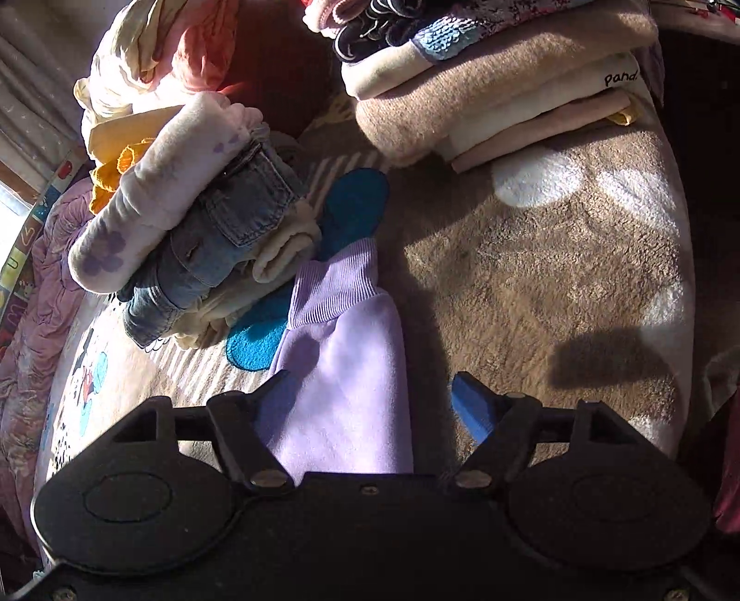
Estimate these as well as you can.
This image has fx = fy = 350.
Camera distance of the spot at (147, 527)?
4.0 centimetres
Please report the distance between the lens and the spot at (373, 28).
16.2 centimetres
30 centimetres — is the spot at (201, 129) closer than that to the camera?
yes
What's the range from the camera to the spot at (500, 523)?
4.8 centimetres
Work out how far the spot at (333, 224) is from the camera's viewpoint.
30.3 centimetres
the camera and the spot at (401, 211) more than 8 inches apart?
yes
